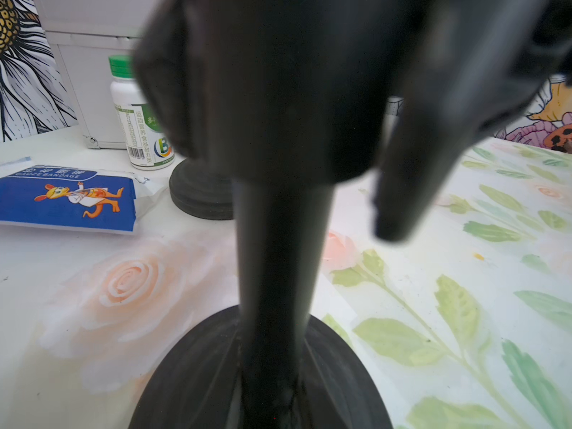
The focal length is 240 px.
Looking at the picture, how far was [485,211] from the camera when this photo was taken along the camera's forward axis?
279mm

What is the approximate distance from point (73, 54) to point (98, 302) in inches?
10.33

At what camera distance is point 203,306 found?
0.511ft

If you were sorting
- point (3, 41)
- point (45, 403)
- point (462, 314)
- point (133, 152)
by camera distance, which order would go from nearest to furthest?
point (45, 403) < point (462, 314) < point (133, 152) < point (3, 41)

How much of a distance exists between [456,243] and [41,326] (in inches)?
12.53

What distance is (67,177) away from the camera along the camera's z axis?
0.185m

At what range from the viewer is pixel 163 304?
0.504 feet

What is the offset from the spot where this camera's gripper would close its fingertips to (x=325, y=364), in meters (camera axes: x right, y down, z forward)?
(0.026, 0.025, 0.032)

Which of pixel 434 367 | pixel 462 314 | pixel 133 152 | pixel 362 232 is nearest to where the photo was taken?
pixel 434 367

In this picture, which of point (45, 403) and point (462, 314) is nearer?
point (45, 403)

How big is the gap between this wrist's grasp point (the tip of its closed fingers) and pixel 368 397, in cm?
6.4

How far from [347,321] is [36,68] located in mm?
522

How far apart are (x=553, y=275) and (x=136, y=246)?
0.341 metres

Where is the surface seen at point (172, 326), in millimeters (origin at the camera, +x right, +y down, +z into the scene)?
(-69, 64, 144)

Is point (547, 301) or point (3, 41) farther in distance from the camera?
point (3, 41)

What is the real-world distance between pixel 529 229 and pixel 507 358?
0.170 metres

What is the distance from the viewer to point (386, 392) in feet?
0.435

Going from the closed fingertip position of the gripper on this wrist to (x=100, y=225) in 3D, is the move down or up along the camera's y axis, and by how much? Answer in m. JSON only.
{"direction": "up", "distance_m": 0.040}

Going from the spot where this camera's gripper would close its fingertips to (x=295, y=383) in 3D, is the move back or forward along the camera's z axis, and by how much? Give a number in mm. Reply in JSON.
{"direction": "back", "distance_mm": 24}

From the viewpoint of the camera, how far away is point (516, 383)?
145 millimetres

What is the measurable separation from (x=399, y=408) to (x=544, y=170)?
0.435 metres

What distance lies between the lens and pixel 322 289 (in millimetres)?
177

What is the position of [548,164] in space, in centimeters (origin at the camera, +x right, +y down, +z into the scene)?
(40.6, -7.3, 39.9)

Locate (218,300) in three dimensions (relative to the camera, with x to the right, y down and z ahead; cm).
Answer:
(-4.6, 5.4, 16.0)

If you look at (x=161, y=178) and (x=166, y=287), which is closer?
(x=166, y=287)

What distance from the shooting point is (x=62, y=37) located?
0.233 m

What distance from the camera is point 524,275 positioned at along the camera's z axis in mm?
210
